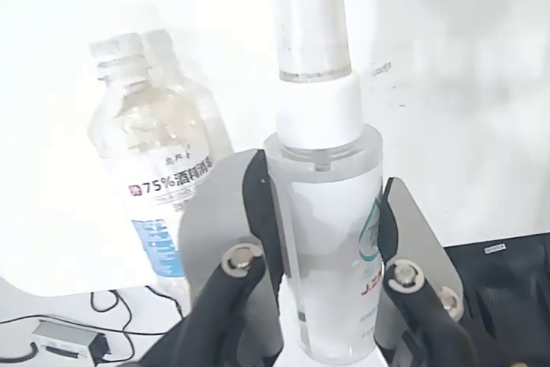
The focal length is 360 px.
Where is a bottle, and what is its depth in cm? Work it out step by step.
Position in the image: (322, 152)
Edges: (269, 173), (381, 153)
Apparent size = √((381 − 269)² + (173 − 153)²) = 114 px
Physical size ≈ 3.5 cm
Distance = focal length × physical size / apparent size = 360 × 3.5 / 114 = 11.1 cm
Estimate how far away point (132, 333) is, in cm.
128.7
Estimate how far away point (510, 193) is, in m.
0.263
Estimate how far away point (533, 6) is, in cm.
20.3
